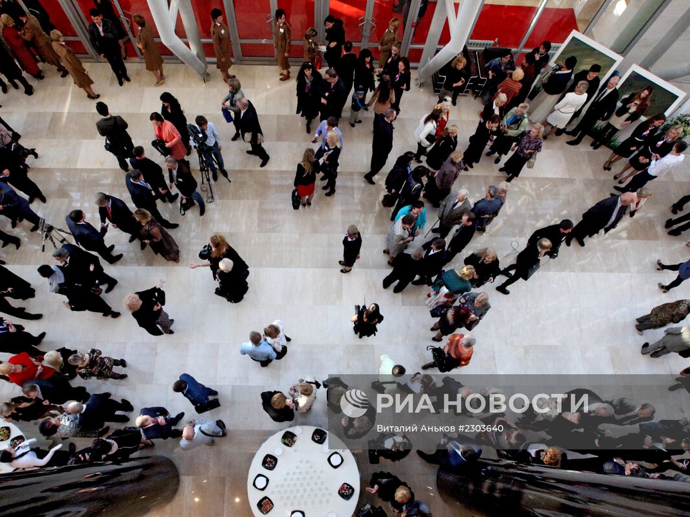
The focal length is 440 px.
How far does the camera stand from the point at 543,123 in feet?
31.6

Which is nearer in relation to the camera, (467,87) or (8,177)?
(8,177)

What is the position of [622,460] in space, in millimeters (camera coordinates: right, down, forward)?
(3391, 2478, 5543)

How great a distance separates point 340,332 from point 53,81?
325 inches

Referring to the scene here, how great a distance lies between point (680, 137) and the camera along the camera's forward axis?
332 inches

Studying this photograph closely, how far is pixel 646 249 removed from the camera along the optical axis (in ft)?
27.5

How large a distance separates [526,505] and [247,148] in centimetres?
748

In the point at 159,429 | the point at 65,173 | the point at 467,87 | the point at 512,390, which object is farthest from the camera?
the point at 467,87

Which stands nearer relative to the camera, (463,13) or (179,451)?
(179,451)

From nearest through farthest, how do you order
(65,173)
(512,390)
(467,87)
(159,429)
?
(159,429), (512,390), (65,173), (467,87)

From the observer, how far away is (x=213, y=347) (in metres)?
6.84

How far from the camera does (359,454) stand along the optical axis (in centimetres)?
624

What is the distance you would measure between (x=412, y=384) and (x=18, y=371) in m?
4.96

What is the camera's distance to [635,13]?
8.76 m

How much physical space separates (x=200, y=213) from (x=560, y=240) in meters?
6.06

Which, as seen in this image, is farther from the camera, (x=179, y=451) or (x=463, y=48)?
(x=463, y=48)

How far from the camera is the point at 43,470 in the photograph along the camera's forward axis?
384 cm

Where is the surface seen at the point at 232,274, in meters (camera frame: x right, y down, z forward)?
(-1.64, 0.24, 6.33)

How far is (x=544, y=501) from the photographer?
143 inches

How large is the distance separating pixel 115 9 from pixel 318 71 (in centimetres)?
453

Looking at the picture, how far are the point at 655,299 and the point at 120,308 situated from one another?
9.04 m

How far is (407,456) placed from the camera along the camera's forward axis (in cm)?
630

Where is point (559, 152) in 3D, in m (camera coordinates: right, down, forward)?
(4.45, -2.22, 9.40)
